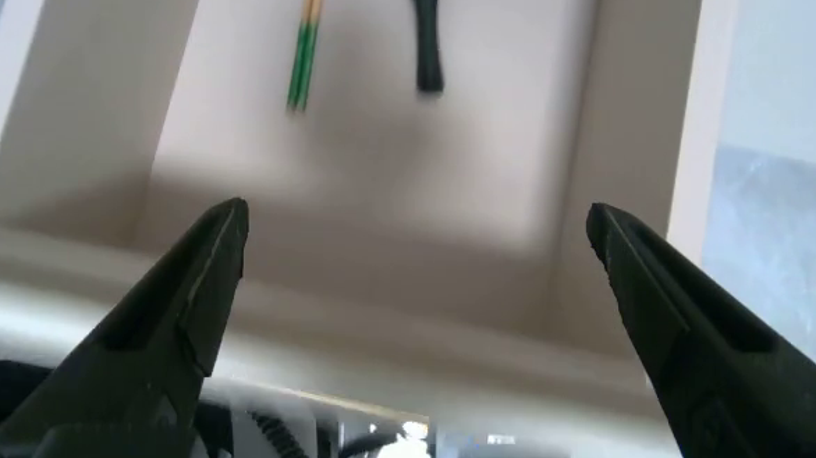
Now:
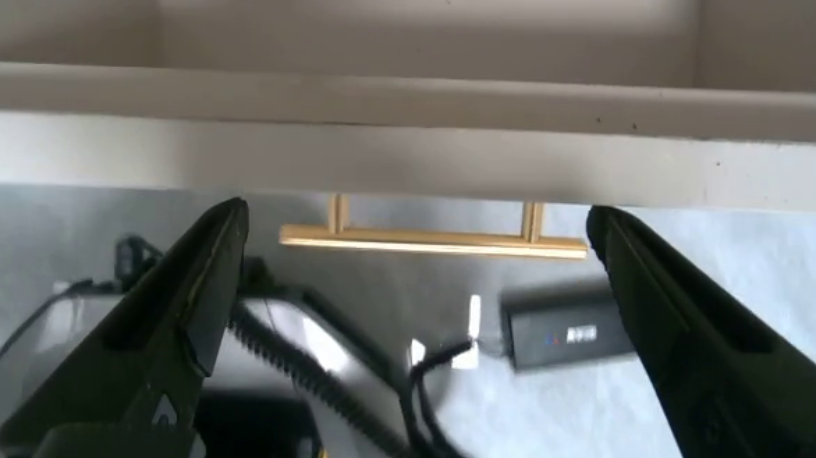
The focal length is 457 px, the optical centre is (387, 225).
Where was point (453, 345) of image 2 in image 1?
[382, 438]
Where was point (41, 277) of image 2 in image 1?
out of view
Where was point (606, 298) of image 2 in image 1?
hidden
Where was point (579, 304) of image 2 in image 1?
hidden
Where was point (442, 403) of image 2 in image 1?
out of view
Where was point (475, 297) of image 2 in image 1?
hidden
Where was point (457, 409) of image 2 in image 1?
out of view
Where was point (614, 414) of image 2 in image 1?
out of view
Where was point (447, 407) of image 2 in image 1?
out of view
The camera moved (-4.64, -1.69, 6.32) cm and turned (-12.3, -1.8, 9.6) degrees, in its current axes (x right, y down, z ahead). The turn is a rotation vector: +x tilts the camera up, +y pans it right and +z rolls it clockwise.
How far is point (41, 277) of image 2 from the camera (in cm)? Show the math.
In image 1: out of view, so can't triangulate
Depth by eye: about 72.8 cm
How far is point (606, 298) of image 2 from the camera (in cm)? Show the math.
In image 1: hidden, so can't triangulate
Depth by eye: about 71.6 cm
